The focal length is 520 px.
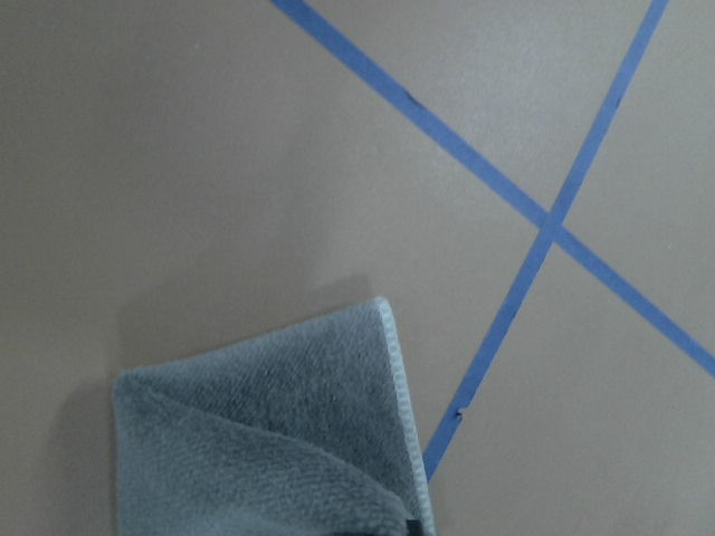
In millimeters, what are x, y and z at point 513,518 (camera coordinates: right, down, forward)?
(77, 123, 256)

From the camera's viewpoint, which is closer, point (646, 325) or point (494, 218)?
point (494, 218)

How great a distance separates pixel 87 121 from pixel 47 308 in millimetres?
70

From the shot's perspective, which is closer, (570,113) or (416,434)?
(416,434)

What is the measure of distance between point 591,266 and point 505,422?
95 mm

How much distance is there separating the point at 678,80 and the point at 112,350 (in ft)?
1.088

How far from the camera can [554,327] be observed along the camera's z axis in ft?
0.878

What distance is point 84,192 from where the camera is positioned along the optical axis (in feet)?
0.622

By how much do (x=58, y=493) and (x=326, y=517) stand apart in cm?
10.1

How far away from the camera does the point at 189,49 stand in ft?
0.667

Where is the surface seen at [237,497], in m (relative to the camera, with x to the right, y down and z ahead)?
(-0.040, 0.077, 0.175)

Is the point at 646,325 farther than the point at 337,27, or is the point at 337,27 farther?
the point at 646,325

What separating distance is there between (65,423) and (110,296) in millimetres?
48

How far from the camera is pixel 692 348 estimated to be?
30.4cm

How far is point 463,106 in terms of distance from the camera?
24.9 cm

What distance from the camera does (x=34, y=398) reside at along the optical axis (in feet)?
0.602

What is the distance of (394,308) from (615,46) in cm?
19.4

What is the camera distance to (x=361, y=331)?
0.222 meters

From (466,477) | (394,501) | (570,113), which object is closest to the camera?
(394,501)

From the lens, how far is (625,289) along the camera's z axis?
0.285 metres

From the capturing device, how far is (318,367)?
21.4 cm

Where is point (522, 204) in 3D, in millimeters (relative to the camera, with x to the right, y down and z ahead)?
(83, -33, 260)

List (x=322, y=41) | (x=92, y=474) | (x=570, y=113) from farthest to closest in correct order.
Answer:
(x=570, y=113), (x=322, y=41), (x=92, y=474)
